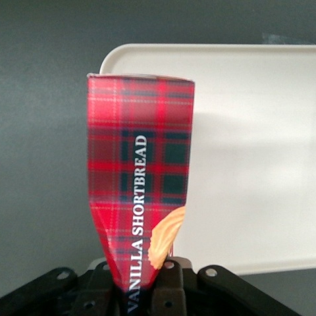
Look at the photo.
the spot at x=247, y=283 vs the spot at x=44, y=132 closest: the spot at x=247, y=283
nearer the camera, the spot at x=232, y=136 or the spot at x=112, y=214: the spot at x=112, y=214
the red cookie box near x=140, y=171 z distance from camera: 3.9 inches
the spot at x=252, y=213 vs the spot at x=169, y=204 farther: the spot at x=252, y=213
